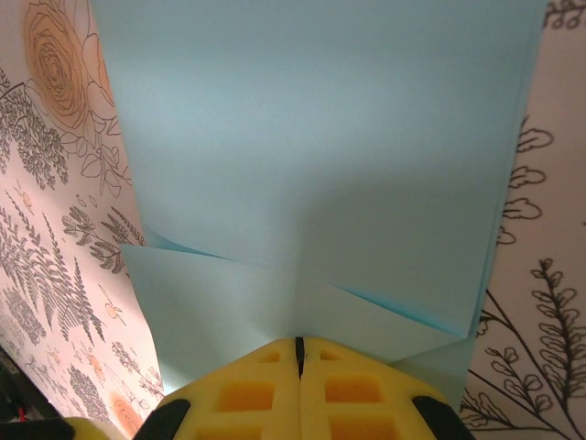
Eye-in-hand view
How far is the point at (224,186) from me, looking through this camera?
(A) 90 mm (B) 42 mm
(A) 90 mm
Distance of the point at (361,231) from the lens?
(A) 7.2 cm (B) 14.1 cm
(A) 7.2 cm
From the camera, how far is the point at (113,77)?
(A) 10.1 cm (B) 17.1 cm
(A) 10.1 cm
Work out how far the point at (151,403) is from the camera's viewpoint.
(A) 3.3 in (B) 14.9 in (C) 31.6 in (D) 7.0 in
(D) 7.0 in
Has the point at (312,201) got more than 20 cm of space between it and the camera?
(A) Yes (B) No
(B) No
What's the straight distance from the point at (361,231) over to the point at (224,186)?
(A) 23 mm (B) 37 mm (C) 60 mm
(B) 37 mm
